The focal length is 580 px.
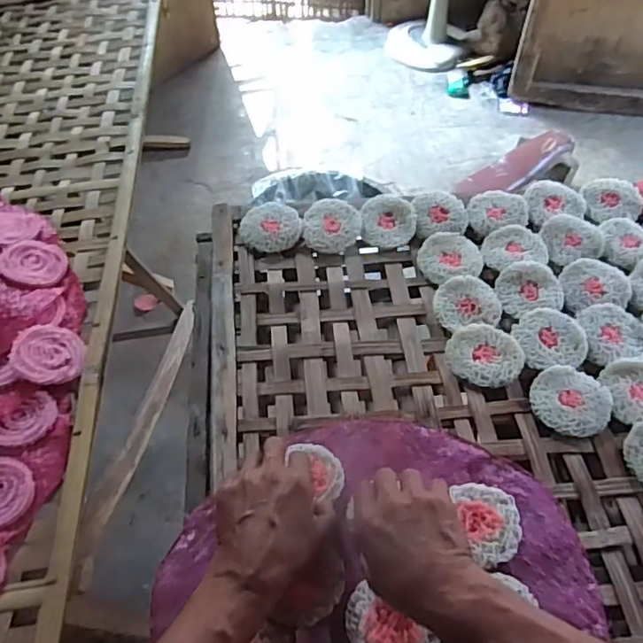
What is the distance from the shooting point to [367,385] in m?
0.628

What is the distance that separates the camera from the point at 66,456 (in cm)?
59.6

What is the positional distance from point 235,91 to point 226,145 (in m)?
0.311

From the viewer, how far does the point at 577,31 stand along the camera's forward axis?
6.383 feet

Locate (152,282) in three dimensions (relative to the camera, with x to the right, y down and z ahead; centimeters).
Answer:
(-39.0, -8.9, 133.3)

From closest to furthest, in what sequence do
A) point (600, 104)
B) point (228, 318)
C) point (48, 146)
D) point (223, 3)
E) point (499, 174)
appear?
point (228, 318) → point (48, 146) → point (499, 174) → point (600, 104) → point (223, 3)

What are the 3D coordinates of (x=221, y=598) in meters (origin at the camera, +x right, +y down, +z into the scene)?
(-0.074, 0.206, 0.429)

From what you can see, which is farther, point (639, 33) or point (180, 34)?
point (180, 34)

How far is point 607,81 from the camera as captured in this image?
2.072 m

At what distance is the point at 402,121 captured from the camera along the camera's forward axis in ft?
7.272

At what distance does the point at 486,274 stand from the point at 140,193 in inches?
61.86

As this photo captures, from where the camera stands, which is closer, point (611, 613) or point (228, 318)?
point (611, 613)

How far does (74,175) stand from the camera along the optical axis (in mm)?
836

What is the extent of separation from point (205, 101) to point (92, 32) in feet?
4.228

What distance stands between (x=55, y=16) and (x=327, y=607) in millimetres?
1116

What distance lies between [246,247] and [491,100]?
5.982 feet

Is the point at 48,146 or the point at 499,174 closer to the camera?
the point at 48,146

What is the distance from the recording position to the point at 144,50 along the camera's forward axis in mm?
972

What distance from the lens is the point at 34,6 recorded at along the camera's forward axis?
3.606 feet

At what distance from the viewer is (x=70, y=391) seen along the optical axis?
2.108ft

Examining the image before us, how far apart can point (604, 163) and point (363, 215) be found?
1.628 metres

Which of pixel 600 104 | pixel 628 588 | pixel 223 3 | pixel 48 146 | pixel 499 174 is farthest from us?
pixel 223 3

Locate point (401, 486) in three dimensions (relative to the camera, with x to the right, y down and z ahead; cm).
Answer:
(6.8, 14.0, 48.9)
